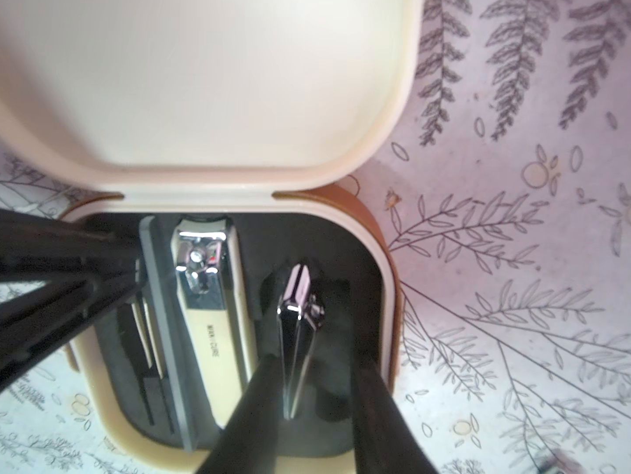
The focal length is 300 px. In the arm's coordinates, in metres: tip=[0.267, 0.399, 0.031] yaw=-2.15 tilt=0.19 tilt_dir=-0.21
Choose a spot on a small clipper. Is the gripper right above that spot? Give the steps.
Small clipper: at (295, 311)
Spot straight below the gripper: (317, 358)
Offset right in the picture ~ -0.006 m
Offset up in the picture ~ 0.024 m
Picture right, in the arm's axes = (cos(yaw), sin(yaw)) = (cos(-2.15), sin(-2.15)) = (-0.547, -0.837)
Picture up, in the arm's axes = (-sin(yaw), cos(yaw)) = (0.837, -0.547)
Move = offset right * picture right + offset up * picture up = -0.006 * (-0.547, -0.837) + 0.024 * (0.837, -0.547) = (0.023, -0.008) m
Goal = tip + move = (0.267, 0.399) + (0.023, -0.008) = (0.290, 0.391) m
Length of the move = sqrt(0.023**2 + (-0.008)**2) = 0.024 m
Lined up (within 0.02 m)? 0.024 >= 0.02, so no
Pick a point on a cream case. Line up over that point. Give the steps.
Cream case: at (181, 61)
Spot straight below the gripper: (317, 358)
Offset right in the picture ~ -0.033 m
Offset up in the picture ~ 0.086 m
Picture right, in the arm's axes = (cos(yaw), sin(yaw)) = (cos(-2.15), sin(-2.15)) = (-0.547, -0.837)
Picture up, in the arm's axes = (-sin(yaw), cos(yaw)) = (0.837, -0.547)
Move = offset right * picture right + offset up * picture up = -0.033 * (-0.547, -0.837) + 0.086 * (0.837, -0.547) = (0.090, -0.019) m
Goal = tip + move = (0.267, 0.399) + (0.090, -0.019) = (0.357, 0.380) m
Length of the move = sqrt(0.090**2 + (-0.019)**2) = 0.092 m
Already lined up (within 0.02 m)? 0.092 >= 0.02, so no
